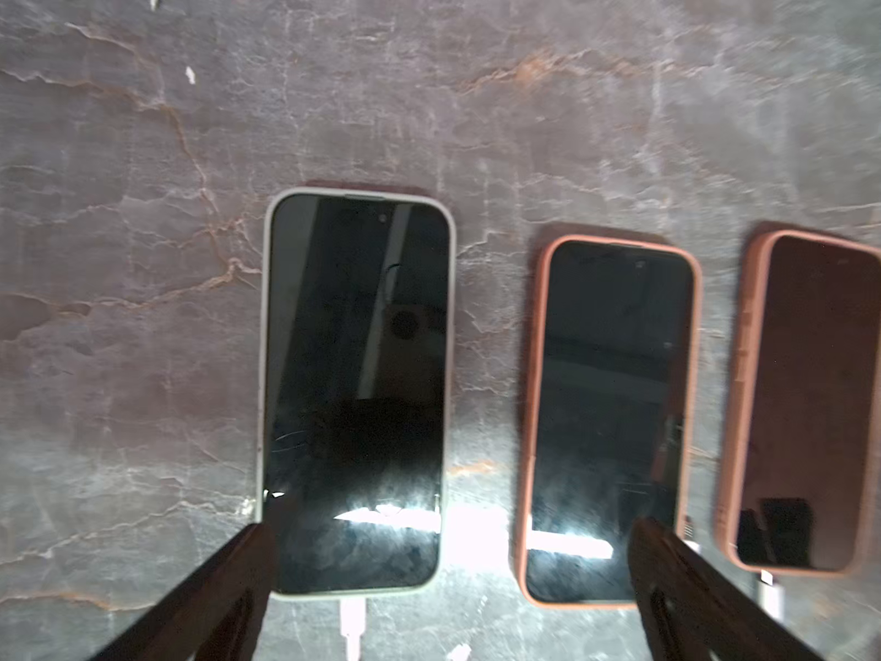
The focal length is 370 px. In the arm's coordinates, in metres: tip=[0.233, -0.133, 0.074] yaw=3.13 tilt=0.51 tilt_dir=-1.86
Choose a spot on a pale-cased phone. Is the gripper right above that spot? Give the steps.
Pale-cased phone: pixel (355, 389)
Spot straight below the gripper: (431, 461)
Error right in the picture: about -0.030 m
Error up in the picture: about 0.028 m
Picture right, in the arm's axes = (cos(yaw), sin(yaw)) = (cos(3.13), sin(3.13)) = (-1.000, 0.012)
Picture up, in the arm's axes = (-sin(yaw), cos(yaw)) = (-0.012, -1.000)
Move = error right * picture right + error up * picture up = -0.030 * (-1.000, 0.012) + 0.028 * (-0.012, -1.000) = (0.030, -0.028) m
Target = tip + move = (0.233, -0.133) + (0.030, -0.028) = (0.263, -0.161) m
Distance to move = sqrt(0.030^2 + (-0.028)^2) = 0.041 m
Lined up (within 0.02 m)? 0.041 >= 0.02, so no
